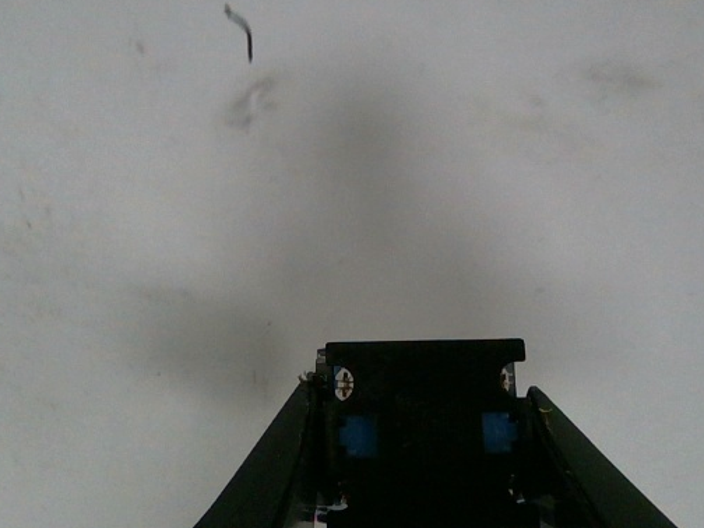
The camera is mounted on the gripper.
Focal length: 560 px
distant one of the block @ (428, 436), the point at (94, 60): point at (94, 60)
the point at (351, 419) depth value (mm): 85
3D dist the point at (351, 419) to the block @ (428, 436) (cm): 1.2
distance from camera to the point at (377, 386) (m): 0.086
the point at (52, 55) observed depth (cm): 25.8
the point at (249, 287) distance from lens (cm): 22.2
